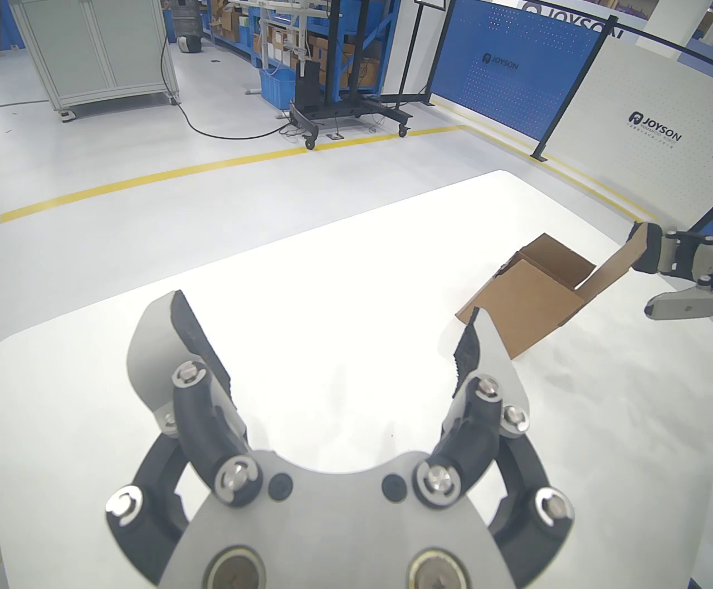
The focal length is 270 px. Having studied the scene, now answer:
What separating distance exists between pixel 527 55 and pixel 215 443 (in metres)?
3.62

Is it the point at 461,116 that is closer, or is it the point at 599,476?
the point at 599,476

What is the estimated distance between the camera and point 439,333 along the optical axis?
32.9cm

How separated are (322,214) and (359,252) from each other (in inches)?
45.96

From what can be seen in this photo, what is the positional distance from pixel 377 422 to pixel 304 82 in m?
2.41

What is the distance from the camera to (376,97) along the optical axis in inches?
105.43

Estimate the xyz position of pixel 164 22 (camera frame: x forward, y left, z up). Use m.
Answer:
(1.893, 1.407, 2.209)

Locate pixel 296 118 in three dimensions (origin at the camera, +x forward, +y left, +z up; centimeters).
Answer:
(204.7, 35.1, 142.0)

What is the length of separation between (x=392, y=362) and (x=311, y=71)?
237.1cm

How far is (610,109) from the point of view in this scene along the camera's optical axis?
6.480 ft

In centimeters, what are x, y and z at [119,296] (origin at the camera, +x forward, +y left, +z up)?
(27.5, 23.7, 0.4)

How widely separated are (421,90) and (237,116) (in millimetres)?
2280

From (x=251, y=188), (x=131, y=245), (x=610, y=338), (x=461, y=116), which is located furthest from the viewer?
(x=461, y=116)

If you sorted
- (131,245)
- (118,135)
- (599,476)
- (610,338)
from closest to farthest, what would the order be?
1. (599,476)
2. (610,338)
3. (131,245)
4. (118,135)

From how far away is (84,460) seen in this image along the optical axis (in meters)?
0.18

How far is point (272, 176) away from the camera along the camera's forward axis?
166.7 centimetres

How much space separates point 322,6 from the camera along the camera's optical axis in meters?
1.85

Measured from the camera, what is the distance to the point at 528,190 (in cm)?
63.3

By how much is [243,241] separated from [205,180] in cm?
61.7

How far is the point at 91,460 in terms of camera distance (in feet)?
0.61

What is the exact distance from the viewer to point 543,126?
2.43 meters

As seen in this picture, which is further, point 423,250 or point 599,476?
point 423,250

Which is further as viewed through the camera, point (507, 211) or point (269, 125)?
point (269, 125)
